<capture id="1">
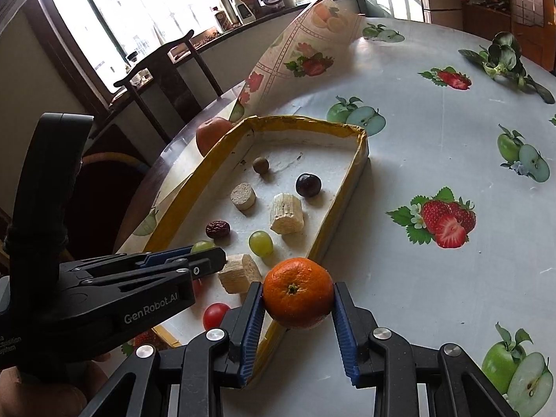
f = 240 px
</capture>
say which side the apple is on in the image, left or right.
right
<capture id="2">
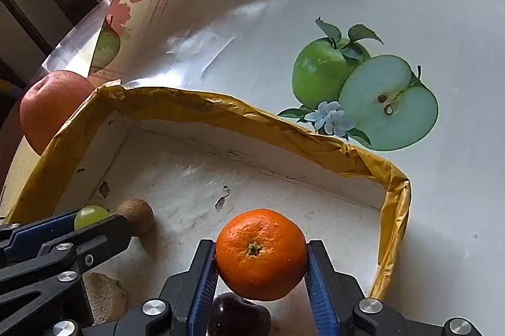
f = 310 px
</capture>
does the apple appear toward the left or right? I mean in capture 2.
right
